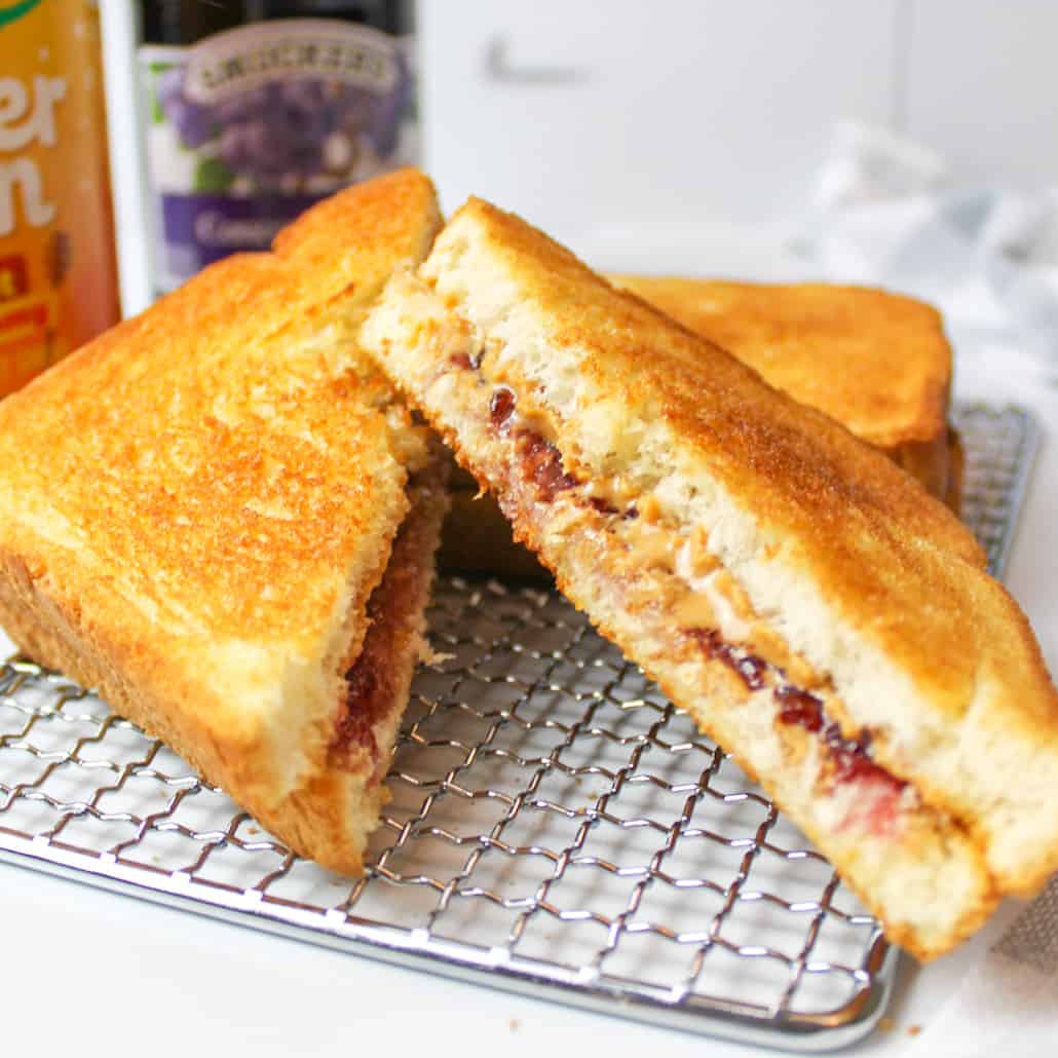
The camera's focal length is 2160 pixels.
The overall length of the toasted sandwich half at x=751, y=572 works out to 15 cm.
Depth-wise, of the dark purple jelly in jar and the toasted sandwich half at x=751, y=572, the nearer is the toasted sandwich half.
